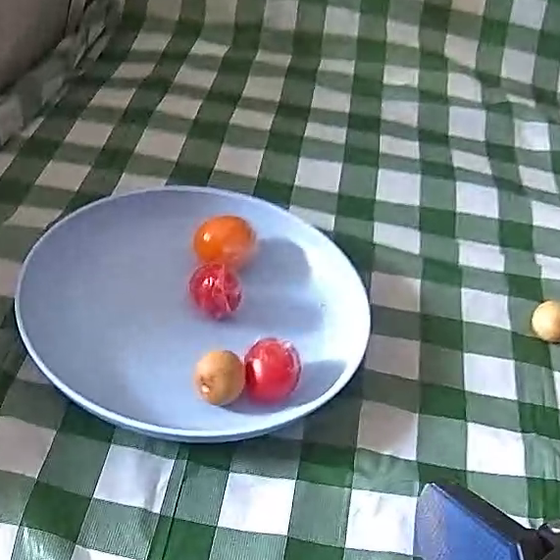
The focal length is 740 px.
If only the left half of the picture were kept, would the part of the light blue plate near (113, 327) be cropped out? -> no
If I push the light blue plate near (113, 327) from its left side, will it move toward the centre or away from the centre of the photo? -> toward the centre
